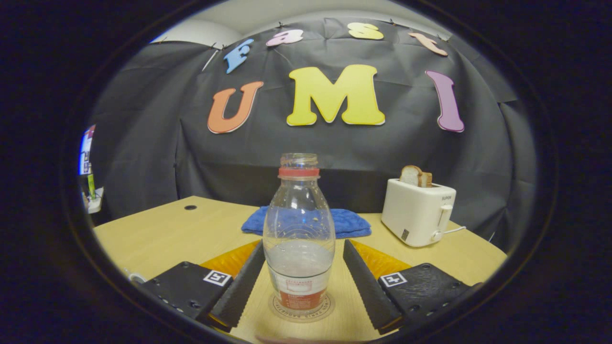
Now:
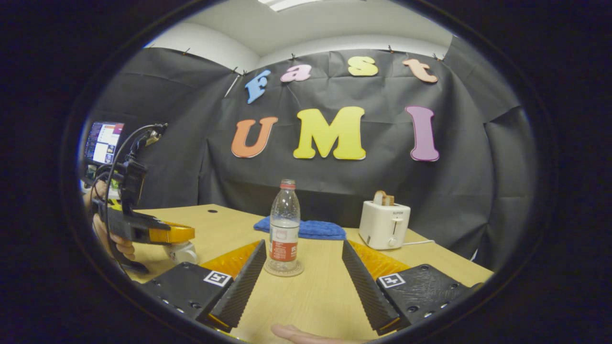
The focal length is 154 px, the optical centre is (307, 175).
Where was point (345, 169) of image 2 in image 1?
[360, 137]
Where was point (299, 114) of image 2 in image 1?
[292, 74]
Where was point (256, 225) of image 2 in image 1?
[245, 227]
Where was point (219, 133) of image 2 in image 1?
[194, 110]
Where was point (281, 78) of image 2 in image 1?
[266, 43]
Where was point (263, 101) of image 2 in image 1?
[245, 68]
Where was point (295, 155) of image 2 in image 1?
[289, 121]
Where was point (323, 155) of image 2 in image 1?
[328, 119]
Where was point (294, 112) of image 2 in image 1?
[285, 73]
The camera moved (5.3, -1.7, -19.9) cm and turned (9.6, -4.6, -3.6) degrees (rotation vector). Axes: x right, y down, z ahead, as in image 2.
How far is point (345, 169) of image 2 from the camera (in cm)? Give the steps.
Same point in image 1: (360, 137)
Lens distortion: too large to triangulate
Estimated depth ≈ 69.2 cm
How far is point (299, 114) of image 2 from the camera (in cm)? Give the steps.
Same point in image 1: (292, 74)
Lens distortion: too large to triangulate
Estimated depth ≈ 82.6 cm
